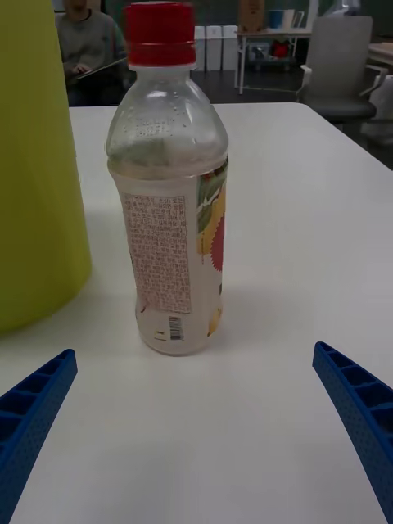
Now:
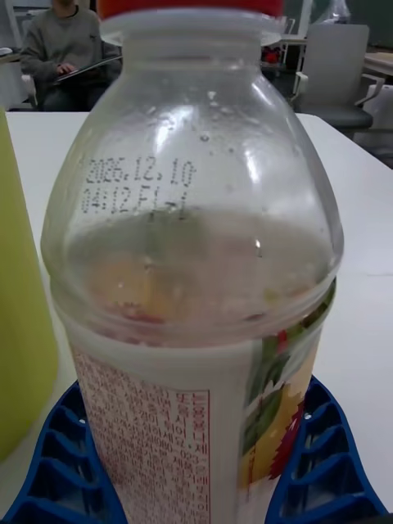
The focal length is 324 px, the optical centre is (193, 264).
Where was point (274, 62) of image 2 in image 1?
[283, 56]
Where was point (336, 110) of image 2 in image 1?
[340, 101]
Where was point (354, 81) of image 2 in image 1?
[358, 72]
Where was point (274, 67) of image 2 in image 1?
[283, 61]
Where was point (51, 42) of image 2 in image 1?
[66, 44]
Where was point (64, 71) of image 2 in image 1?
[80, 71]
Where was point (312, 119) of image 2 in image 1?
[299, 107]
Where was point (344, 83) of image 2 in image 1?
[348, 74]
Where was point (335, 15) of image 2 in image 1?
[344, 6]
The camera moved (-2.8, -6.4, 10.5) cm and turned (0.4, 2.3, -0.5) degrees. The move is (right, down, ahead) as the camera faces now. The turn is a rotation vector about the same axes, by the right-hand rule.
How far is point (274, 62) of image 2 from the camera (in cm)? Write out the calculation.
In image 1: (283, 56)
Lens distortion: small
With the camera's turn undone = (283, 56) rotated by (-0.4, -2.3, 0.5) degrees = (271, 62)
Shift in x = 271 − 274 = -3 px, too small to triangulate
Depth ≈ 482.9 cm
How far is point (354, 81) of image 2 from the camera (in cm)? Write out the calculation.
In image 1: (358, 72)
Lens distortion: small
With the camera's turn undone = (358, 72) rotated by (-0.4, -2.3, 0.5) degrees = (343, 80)
Shift in x = 343 − 354 = -11 px
Pixels from centre = 343 − 193 = 150 px
Depth = (focal length × move right − pixels from centre × move ahead) ÷ shift = (324 × (-2.8) − 150 × 10.5) ÷ (-11) = (-907.2 − 1575) ÷ (-11) = -2482.2 ÷ (-11) = 225.7 cm
